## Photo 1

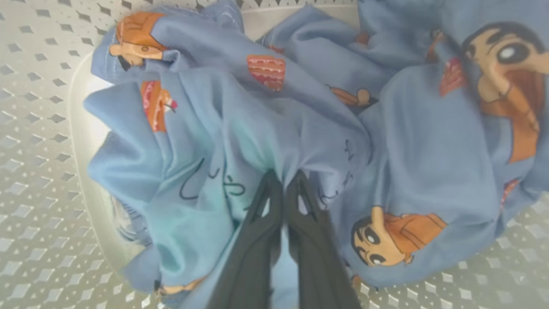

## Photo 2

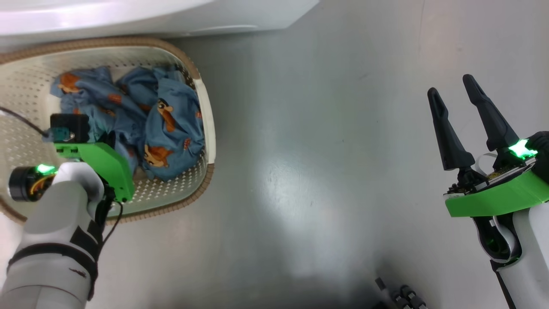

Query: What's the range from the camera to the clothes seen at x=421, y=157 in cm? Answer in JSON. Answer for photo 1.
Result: {"estimate_cm": 10.1}
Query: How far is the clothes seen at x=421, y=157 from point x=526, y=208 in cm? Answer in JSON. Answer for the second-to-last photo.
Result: {"estimate_cm": 8.0}
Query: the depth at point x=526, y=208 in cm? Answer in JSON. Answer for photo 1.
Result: {"estimate_cm": 13.3}
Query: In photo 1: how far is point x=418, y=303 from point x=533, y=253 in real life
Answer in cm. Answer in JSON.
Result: {"estimate_cm": 6.0}
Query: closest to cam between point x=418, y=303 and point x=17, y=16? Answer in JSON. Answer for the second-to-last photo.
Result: {"estimate": "point x=17, y=16"}
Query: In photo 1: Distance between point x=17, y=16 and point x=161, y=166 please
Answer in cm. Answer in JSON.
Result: {"estimate_cm": 10.3}
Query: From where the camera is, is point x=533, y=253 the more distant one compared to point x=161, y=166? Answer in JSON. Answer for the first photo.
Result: {"estimate": true}
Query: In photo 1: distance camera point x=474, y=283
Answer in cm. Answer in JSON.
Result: {"estimate_cm": 14.5}
